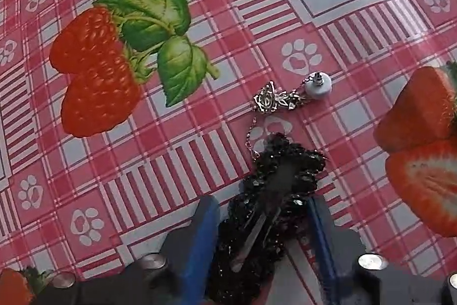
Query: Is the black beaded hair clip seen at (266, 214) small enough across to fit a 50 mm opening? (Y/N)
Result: Y
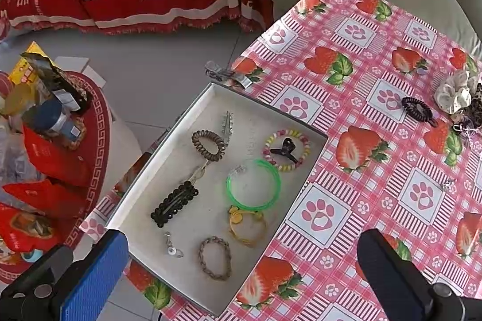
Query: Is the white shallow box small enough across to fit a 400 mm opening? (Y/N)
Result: Y
